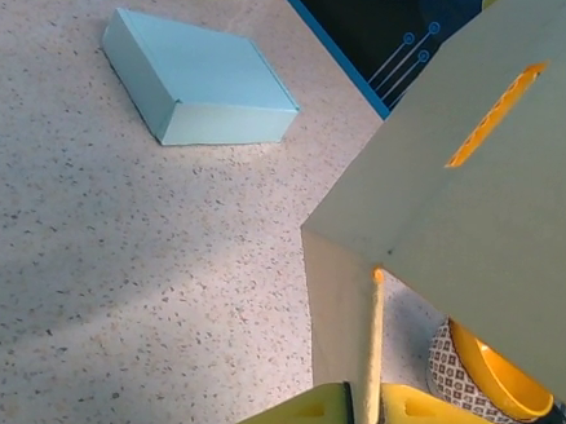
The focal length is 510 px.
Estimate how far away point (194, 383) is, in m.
0.303
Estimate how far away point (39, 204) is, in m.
0.305
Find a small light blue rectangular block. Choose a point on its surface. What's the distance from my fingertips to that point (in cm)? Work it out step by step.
Where the fingertips would meet: pixel (364, 413), depth ≈ 9.3 cm
Small light blue rectangular block: pixel (197, 80), depth ≈ 41.8 cm
Forward = object depth − fingertip depth = 41.8 − 9.3 = 32.5 cm
Right of the fingertips ≈ -13.5 cm
Down from the fingertips ≈ -15.7 cm
Distance = √(forward² + right² + down²) = √(32.5² + (-13.5)² + (-15.7)²) = 38.5 cm
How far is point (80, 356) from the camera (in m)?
0.268
